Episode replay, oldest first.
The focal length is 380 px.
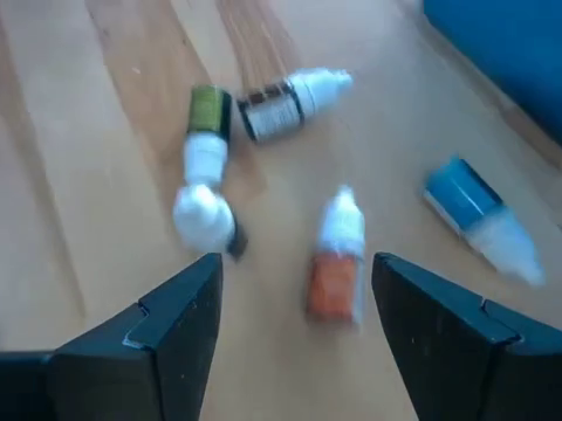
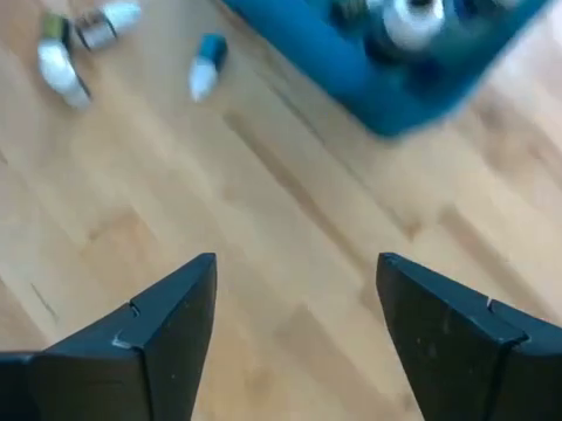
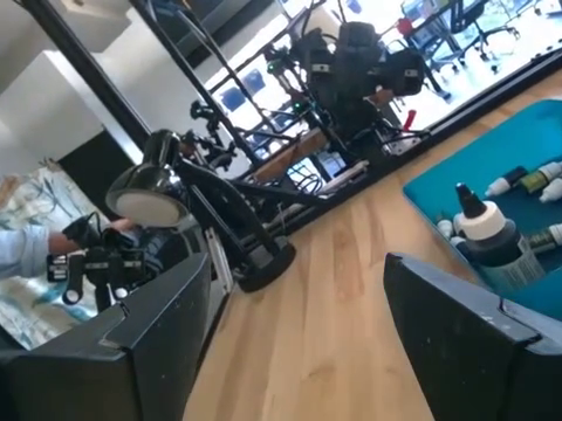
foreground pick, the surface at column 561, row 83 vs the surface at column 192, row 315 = surface at column 192, row 315
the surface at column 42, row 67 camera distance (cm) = 325.7
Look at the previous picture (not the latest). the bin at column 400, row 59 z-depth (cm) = 22.1
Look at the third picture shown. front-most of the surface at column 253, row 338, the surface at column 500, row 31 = surface at column 253, row 338
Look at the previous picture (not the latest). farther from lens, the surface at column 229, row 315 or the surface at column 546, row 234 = surface at column 546, row 234
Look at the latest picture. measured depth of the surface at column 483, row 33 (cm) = 350.9
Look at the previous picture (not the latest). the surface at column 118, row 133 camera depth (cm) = 26.2
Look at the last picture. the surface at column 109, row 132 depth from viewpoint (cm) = 350.3
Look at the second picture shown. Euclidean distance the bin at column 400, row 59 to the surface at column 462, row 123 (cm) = 10.7
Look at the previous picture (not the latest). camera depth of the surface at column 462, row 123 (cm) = 29.9
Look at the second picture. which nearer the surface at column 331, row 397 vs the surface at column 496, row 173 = surface at column 331, row 397
